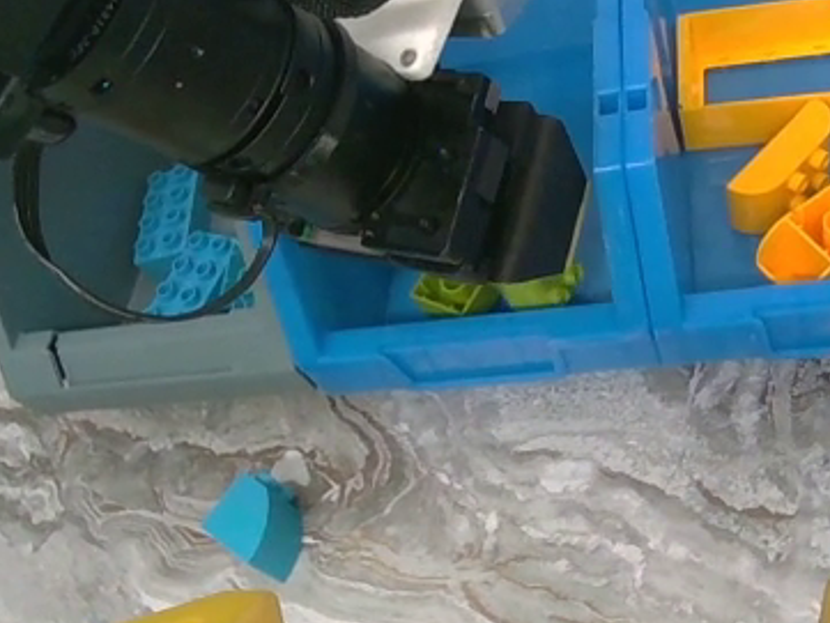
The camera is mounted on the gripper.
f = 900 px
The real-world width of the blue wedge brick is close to 4 cm.
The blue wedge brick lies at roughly 37 cm from the camera.
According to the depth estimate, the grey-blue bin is 42 cm from the camera.
